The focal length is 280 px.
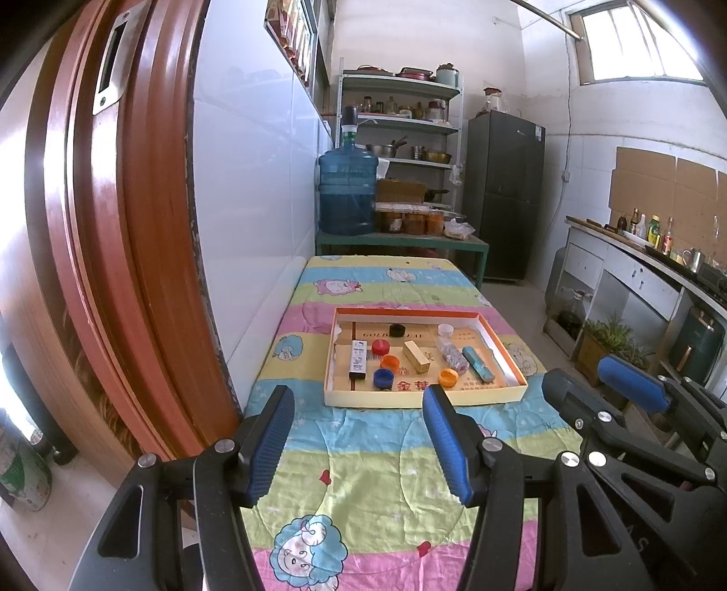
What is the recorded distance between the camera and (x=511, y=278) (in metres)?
2.258

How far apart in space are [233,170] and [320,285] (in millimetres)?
451

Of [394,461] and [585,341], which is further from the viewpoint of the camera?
[585,341]

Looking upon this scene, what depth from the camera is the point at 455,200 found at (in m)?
2.079

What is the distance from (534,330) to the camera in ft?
5.169

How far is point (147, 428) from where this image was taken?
8.99 inches

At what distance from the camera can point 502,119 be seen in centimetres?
155.0

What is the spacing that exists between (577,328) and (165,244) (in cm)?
183.2

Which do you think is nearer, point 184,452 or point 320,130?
point 184,452

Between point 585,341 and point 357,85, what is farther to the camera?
point 357,85

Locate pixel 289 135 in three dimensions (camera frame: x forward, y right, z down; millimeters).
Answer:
(541, -167, -428)

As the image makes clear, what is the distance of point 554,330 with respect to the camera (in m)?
1.446

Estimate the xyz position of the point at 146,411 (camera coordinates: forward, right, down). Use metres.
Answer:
(0.214, -0.222, 0.098)

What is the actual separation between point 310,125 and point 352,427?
0.975 m

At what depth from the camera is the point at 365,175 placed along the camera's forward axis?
110.5 centimetres

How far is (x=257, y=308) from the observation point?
0.428 metres

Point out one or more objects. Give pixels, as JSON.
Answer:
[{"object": "tray", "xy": [454, 397]}, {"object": "door", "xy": [114, 273]}]

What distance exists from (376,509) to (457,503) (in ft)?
0.287
